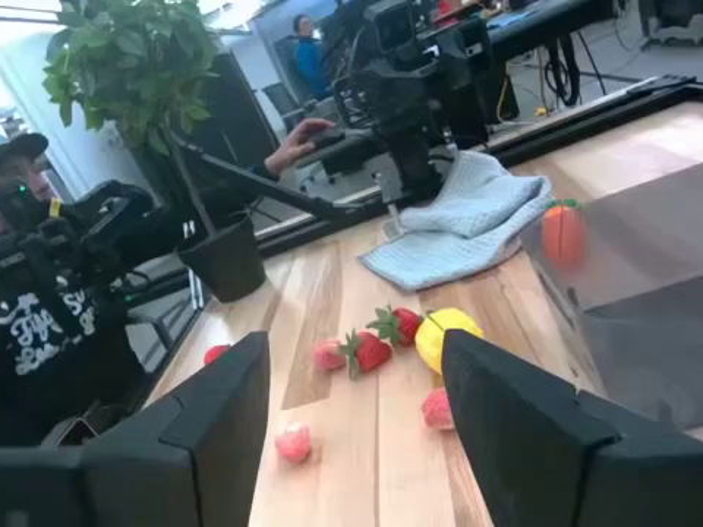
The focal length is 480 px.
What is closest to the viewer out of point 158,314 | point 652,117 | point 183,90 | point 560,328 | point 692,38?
point 560,328

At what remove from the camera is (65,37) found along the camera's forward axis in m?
0.52

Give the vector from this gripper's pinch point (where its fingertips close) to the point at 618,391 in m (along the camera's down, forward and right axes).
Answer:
(0.049, 0.155, 0.141)

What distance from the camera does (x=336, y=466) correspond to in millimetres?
329

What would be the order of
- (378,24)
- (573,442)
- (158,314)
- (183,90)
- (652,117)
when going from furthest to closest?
(158,314) > (652,117) > (183,90) > (378,24) > (573,442)

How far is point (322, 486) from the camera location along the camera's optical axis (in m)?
0.32

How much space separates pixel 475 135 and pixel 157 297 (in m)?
0.78

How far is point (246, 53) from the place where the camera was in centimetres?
432.0

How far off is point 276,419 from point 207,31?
46.6 cm

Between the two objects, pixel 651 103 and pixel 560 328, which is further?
pixel 651 103

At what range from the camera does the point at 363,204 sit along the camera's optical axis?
75.9 cm

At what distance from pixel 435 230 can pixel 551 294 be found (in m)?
0.27

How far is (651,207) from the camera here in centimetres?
34.4

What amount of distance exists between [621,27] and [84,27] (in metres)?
5.37

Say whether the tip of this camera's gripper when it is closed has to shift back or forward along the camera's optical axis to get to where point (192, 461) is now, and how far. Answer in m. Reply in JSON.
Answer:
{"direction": "back", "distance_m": 0.054}

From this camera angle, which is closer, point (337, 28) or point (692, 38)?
point (337, 28)

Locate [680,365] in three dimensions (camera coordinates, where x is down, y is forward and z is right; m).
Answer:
(0.052, 0.257, 0.168)

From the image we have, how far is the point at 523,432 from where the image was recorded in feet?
0.25

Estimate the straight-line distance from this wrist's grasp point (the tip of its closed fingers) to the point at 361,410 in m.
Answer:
0.28

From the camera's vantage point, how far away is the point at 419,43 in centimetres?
54.6

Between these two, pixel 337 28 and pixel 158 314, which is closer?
pixel 337 28

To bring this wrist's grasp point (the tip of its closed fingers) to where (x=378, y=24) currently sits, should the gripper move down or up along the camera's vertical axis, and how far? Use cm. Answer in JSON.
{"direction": "up", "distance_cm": 28.5}

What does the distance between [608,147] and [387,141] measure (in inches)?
11.40

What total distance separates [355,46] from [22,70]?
4237 mm

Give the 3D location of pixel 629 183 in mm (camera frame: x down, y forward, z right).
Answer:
(-85, 530, 294)

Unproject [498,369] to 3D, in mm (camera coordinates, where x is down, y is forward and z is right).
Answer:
(19, 85, 25)

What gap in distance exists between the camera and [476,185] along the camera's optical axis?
653 mm
